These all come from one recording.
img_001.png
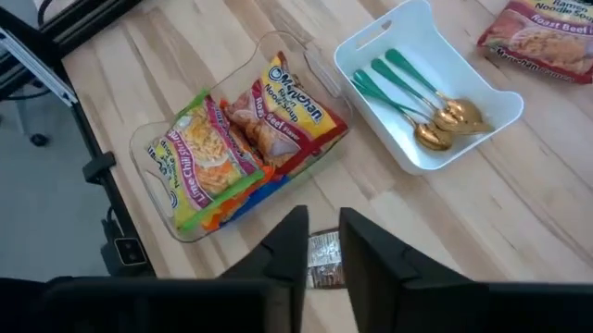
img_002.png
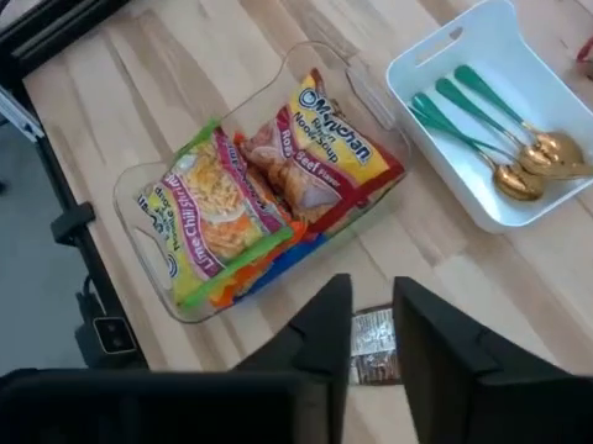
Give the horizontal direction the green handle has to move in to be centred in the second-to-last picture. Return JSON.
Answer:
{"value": "left"}
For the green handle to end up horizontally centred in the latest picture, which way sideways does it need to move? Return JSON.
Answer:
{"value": "left"}
